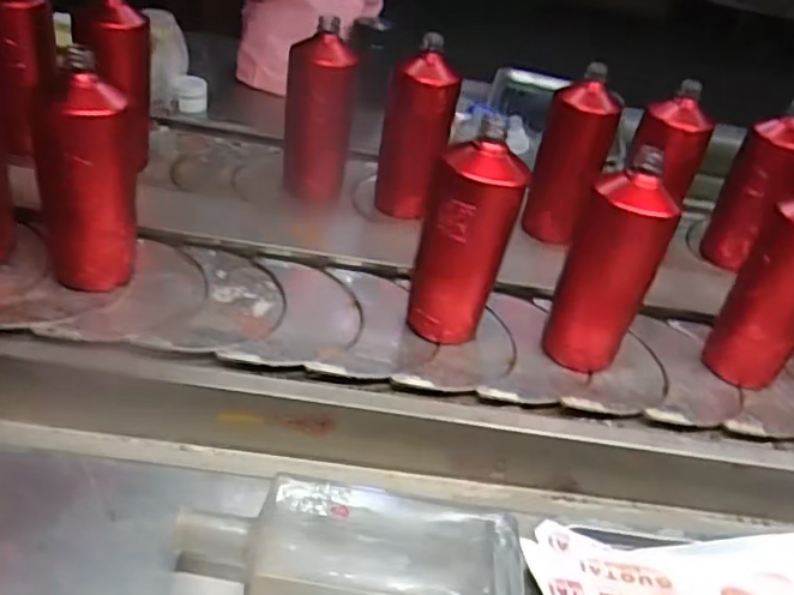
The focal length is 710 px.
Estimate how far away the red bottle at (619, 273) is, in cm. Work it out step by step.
Opposite edges: (658, 148), (561, 367)
Real size ≈ 22.7 cm
Apparent size = √((658 − 561)² + (367 − 148)²) = 240 px
Depth = focal length × real size ÷ apparent size = 710 × 22.7 ÷ 240 = 67.2 cm
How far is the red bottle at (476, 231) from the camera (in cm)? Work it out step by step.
Opposite edges: (501, 116), (431, 342)
Real size ≈ 21.9 cm
Apparent size = √((501 − 431)² + (342 − 116)²) = 237 px
Depth = focal length × real size ÷ apparent size = 710 × 21.9 ÷ 237 = 65.6 cm
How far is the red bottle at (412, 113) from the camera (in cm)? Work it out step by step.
Opposite edges: (435, 32), (394, 217)
Real size ≈ 23.4 cm
Apparent size = √((435 − 394)² + (217 − 32)²) = 189 px
Depth = focal length × real size ÷ apparent size = 710 × 23.4 ÷ 189 = 87.9 cm
